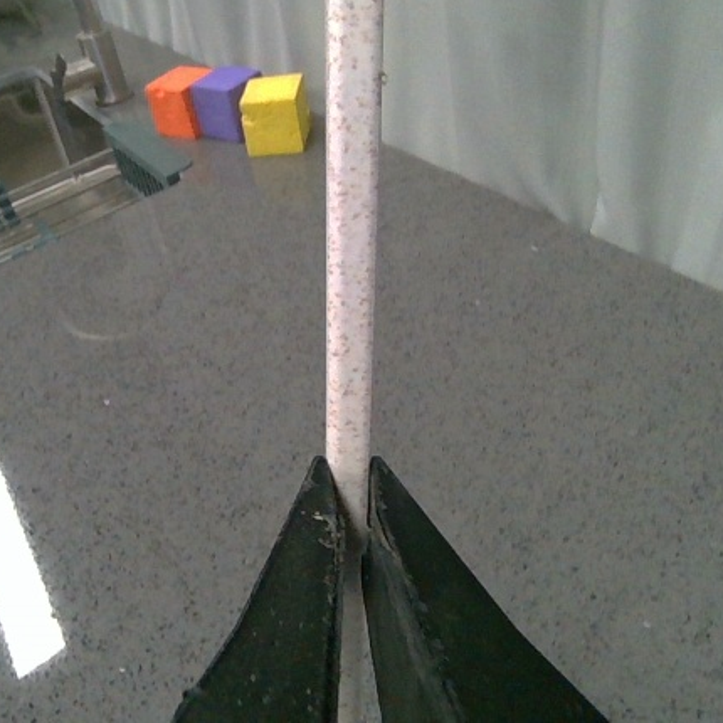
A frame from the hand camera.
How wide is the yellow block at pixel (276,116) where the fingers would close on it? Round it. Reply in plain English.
Looks like 7 centimetres.
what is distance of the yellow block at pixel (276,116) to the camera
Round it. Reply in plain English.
Looks like 70 centimetres.
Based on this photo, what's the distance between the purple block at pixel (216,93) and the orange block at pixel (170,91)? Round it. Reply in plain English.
About 6 centimetres apart.
